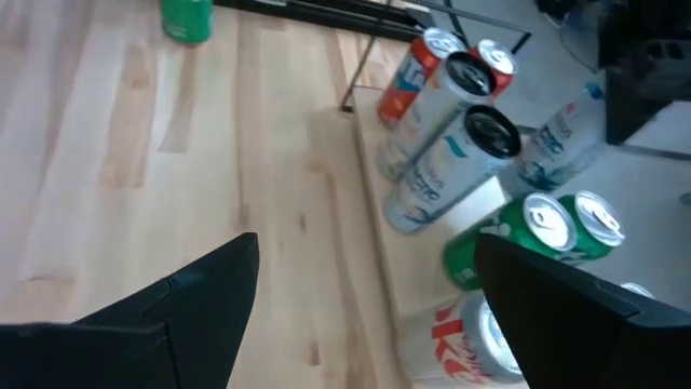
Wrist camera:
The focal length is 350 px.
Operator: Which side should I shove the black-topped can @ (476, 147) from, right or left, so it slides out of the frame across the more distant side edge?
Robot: right
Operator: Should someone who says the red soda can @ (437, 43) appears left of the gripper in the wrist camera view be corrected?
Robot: yes
